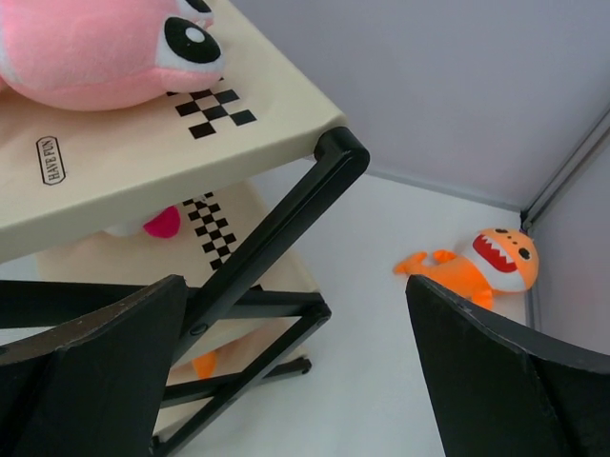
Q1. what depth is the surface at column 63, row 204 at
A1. About 16.4cm from the camera.

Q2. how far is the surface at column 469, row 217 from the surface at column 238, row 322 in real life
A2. Somewhere around 57.7cm.

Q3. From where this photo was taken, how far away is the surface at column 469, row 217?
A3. Around 74.9cm.

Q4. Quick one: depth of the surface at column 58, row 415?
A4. Maybe 7.2cm.

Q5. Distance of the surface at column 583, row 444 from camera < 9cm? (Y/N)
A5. Y.

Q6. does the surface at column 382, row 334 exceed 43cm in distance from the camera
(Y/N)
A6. Y.

